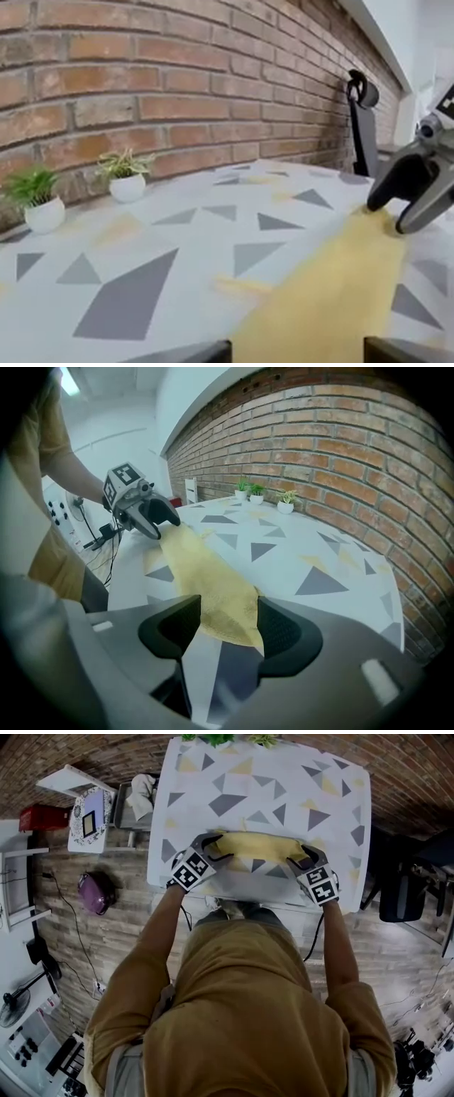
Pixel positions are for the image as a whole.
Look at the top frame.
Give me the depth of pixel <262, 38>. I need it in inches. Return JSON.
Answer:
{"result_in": 25.0}
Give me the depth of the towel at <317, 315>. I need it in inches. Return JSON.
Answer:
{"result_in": 4.0}
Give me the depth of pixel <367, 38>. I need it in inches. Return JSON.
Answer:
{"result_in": 45.4}
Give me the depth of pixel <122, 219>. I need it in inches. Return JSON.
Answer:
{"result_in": 13.1}
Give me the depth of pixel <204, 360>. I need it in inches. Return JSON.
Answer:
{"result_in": 2.4}
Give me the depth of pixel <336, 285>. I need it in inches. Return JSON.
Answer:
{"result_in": 5.8}
